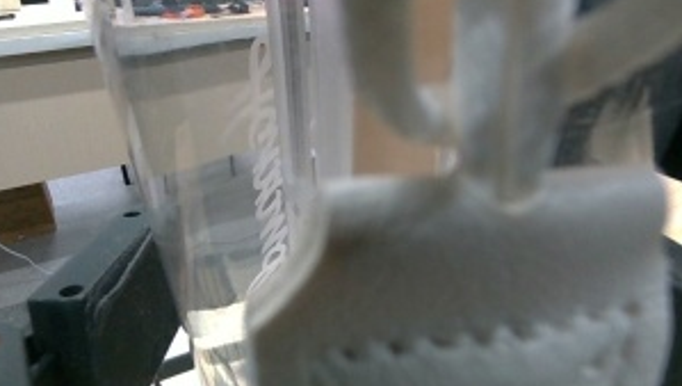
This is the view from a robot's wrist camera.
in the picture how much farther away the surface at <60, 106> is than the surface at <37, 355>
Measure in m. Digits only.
1.21
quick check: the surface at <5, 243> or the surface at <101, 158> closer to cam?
surface at <101, 158>
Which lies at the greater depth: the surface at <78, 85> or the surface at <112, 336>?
surface at <78, 85>
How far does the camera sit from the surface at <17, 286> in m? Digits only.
1.45
